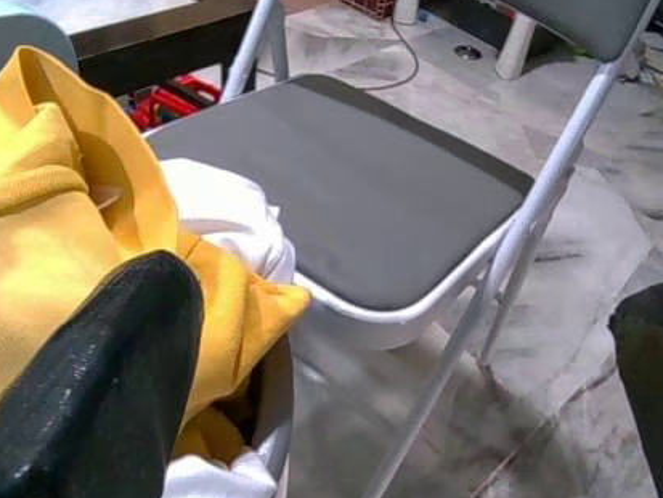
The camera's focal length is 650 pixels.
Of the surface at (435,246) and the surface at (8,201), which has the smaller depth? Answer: surface at (8,201)
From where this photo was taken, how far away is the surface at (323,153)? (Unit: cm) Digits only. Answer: 75.8
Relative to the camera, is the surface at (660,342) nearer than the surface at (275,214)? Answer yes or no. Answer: yes
